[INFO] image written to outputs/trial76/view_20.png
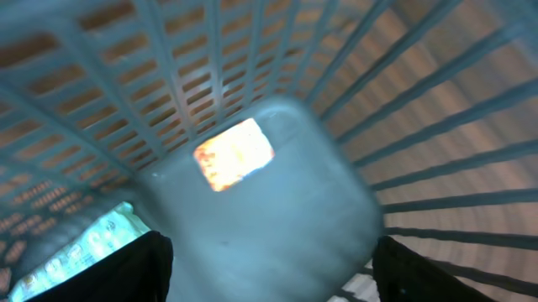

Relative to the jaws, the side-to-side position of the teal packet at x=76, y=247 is 185 millimetres to the left.
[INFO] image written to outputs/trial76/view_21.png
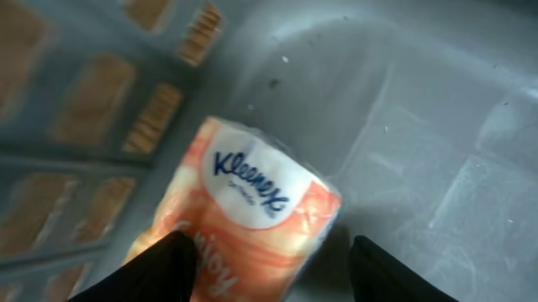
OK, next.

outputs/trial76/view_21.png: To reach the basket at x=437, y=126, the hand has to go right.
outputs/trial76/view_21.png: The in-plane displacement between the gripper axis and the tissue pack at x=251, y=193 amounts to 4 millimetres to the left and 25 millimetres up.
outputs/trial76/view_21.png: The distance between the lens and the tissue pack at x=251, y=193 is 81 millimetres.
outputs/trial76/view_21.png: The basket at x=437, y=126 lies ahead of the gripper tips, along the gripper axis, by 21 millimetres.
